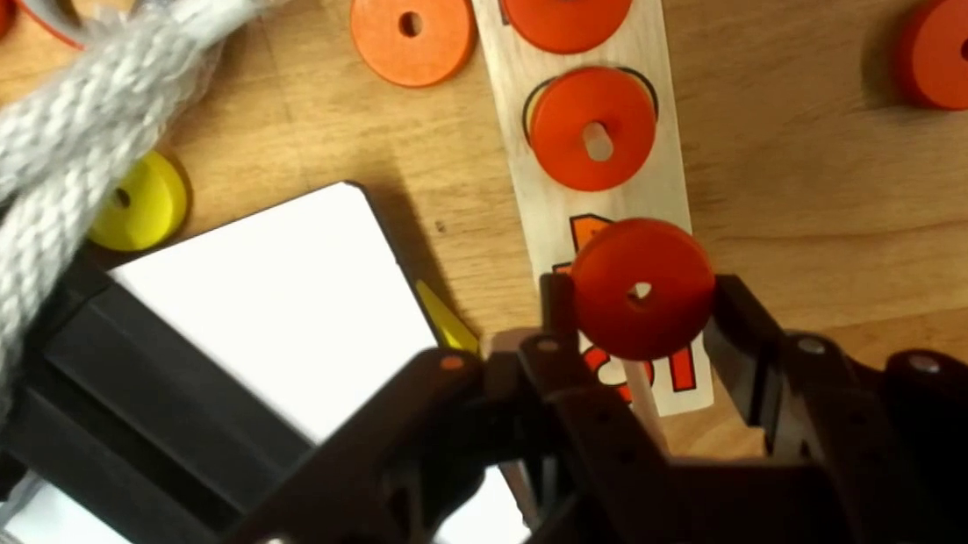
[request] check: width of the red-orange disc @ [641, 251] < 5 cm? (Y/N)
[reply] Y
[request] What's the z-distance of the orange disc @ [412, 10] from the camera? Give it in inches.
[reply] 7.4 in
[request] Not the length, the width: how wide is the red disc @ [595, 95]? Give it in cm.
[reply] 3.8 cm
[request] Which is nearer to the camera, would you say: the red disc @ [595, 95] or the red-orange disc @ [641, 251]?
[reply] The red-orange disc
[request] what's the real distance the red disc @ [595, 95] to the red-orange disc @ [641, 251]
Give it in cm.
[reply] 6.2 cm
